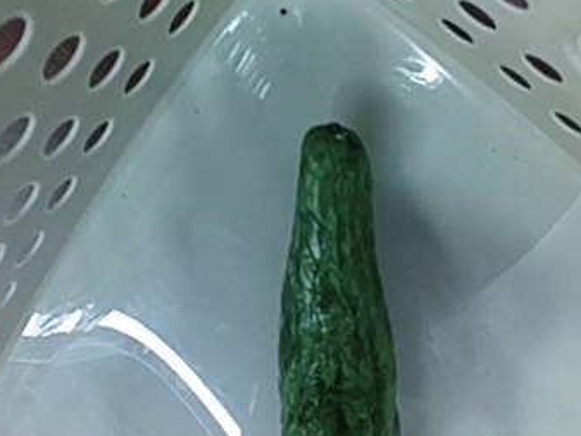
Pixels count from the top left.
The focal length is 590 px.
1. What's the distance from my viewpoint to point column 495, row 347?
13.6 cm.
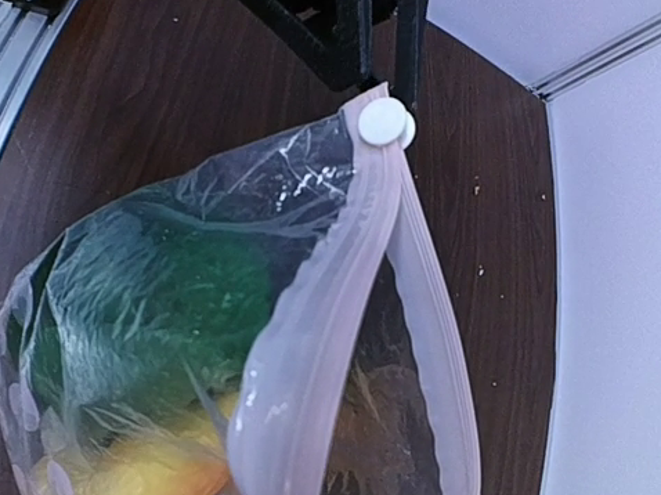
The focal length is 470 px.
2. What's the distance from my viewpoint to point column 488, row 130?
63.7 cm.
